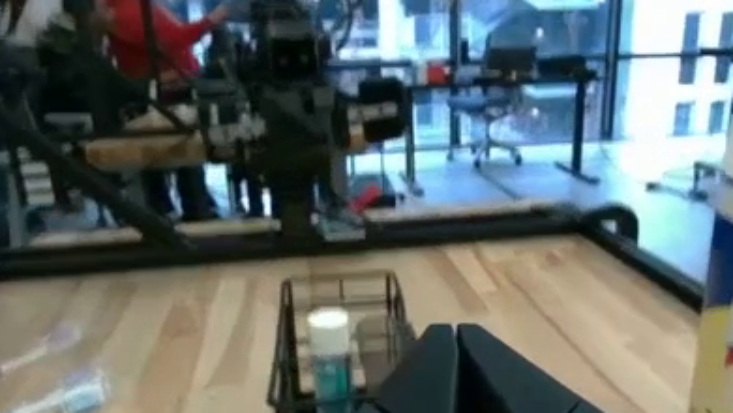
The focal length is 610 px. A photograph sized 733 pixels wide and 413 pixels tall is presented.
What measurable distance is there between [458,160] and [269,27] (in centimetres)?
425.3

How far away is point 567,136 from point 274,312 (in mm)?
4500

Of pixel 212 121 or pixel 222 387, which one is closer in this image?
pixel 222 387

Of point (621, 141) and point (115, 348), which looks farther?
point (621, 141)

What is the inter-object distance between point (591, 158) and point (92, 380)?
467.3cm

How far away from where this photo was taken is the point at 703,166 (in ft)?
13.136

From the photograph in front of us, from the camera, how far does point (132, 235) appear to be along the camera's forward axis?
78.5 centimetres

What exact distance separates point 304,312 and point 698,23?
5057 mm

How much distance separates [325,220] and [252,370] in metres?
0.299

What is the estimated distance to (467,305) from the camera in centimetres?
58.5

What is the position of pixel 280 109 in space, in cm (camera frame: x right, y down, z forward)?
(-7.5, -8.4, 55.0)

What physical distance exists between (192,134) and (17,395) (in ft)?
4.298

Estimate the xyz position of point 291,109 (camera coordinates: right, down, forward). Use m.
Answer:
(-0.065, -0.084, 0.550)

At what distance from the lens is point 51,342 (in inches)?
21.88

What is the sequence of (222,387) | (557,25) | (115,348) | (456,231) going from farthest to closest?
(557,25) > (456,231) > (115,348) > (222,387)

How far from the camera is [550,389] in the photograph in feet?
0.248

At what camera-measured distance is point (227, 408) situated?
436mm

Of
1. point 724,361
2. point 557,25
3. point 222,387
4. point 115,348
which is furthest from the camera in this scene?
point 557,25

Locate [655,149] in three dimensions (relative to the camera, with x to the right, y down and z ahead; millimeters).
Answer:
(2317, -459, 4776)

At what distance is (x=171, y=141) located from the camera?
1.671 metres

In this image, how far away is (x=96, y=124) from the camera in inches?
72.29

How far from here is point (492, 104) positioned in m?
4.602

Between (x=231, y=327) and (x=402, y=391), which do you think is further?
(x=231, y=327)
